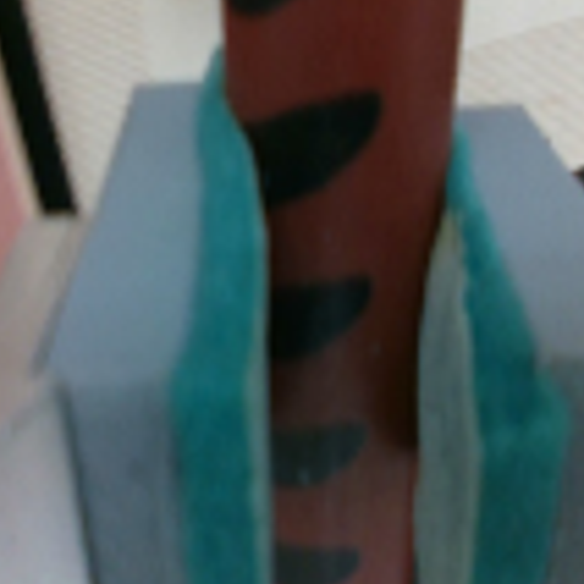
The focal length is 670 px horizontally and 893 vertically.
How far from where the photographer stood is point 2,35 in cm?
23.9

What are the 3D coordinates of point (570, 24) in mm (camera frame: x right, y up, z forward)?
(103, 74, 255)

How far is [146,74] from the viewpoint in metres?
0.260

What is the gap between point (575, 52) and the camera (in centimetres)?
25.7

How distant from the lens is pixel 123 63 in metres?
0.259

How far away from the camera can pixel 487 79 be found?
0.260m

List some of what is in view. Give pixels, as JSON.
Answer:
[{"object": "dark brown sausage", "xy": [338, 206]}]

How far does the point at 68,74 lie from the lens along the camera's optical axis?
0.841 ft

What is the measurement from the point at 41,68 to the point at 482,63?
0.552 feet

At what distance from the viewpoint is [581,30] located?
0.837 ft

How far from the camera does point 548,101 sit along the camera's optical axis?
0.263 m

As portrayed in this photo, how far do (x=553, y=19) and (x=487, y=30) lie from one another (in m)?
0.024

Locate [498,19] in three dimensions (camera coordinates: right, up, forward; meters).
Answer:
(0.076, 0.076, 0.255)

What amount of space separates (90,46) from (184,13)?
0.037m
